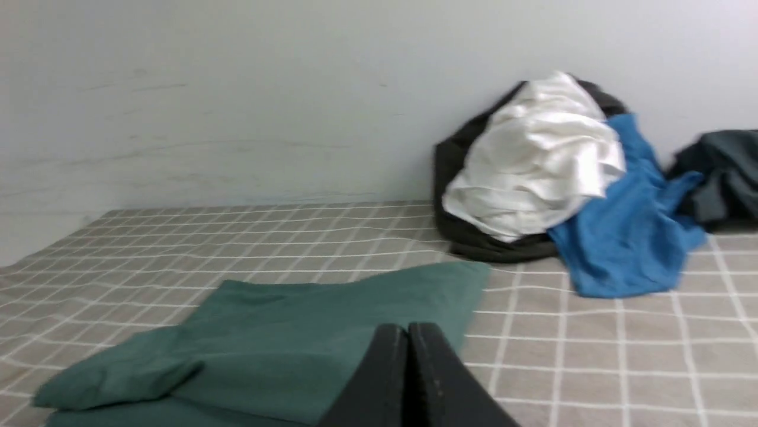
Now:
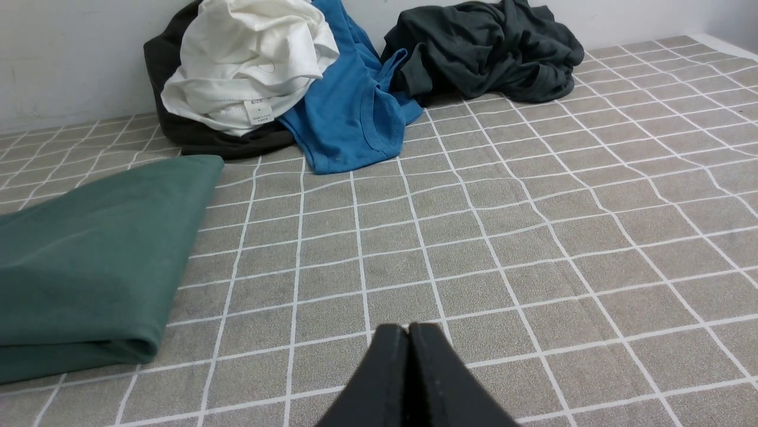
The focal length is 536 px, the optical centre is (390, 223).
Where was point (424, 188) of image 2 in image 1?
[706, 337]
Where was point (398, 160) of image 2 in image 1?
[673, 295]
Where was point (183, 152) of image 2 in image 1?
[452, 249]
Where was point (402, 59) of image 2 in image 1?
[694, 183]
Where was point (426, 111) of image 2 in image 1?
[712, 238]
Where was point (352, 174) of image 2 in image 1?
[619, 303]
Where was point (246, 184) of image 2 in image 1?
[506, 292]
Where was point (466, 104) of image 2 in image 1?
out of view
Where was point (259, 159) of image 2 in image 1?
[520, 266]
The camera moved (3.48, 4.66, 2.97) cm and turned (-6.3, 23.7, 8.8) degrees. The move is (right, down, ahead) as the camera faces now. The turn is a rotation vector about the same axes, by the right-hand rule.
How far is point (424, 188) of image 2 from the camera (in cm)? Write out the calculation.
Same point in image 1: (706, 337)
Lens distortion: small
Without the rotation = (706, 337) rotated by (6.3, -23.7, -8.8) degrees = (460, 238)
Shift in y = 238 - 188 = 50 px
Pixels from centre = 238 - 223 = 15 px
Depth = (focal length · move down - pixels from centre · move ahead) / shift = (536 · 4.66 - 15 · 2.97) / 50 = (2497.76 - 44.55) / 50 = 2453.21 / 50 = 49.1 cm
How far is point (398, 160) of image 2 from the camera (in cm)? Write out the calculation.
Same point in image 1: (673, 295)
Lens distortion: small
Without the rotation = (673, 295) rotated by (6.3, -23.7, -8.8) degrees = (431, 207)
Shift in y = 207 - 160 = 47 px
Pixels from centre = 207 - 223 = -16 px
Depth = (focal length · move down - pixels from centre · move ahead) / shift = (536 · 4.66 - (-16) · 2.97) / 47 = (2497.76 - (-47.52)) / 47 = 2545.28 / 47 = 54.2 cm
